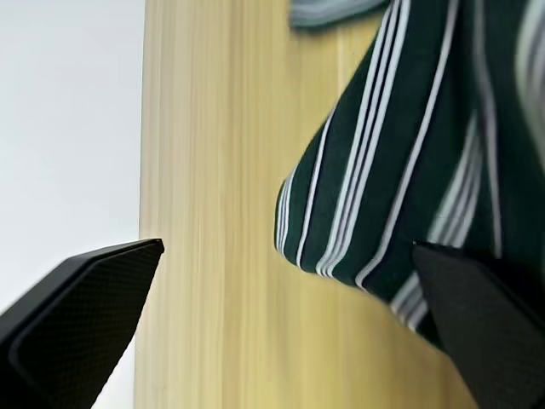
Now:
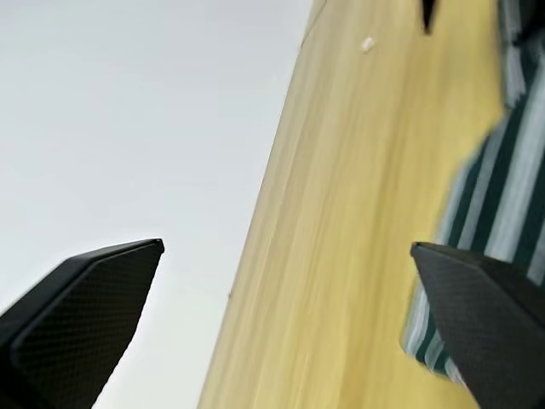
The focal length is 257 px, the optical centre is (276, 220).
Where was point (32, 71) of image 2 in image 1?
out of view
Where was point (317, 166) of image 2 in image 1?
[187, 59]
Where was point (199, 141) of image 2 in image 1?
[38, 60]
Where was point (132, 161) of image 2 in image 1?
out of view
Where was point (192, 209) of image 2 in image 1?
[55, 150]
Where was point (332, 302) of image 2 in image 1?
[218, 196]
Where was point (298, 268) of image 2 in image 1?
[188, 181]
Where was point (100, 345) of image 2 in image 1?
on the gripper
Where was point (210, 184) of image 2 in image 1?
[70, 115]
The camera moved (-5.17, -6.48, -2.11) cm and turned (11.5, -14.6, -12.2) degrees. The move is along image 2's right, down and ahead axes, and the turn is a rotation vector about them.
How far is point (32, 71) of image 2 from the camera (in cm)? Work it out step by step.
Same point in image 1: out of view, so can't triangulate
Estimated depth: about 52.9 cm
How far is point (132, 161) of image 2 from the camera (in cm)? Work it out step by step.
Same point in image 1: out of view, so can't triangulate
Estimated depth: about 56.6 cm
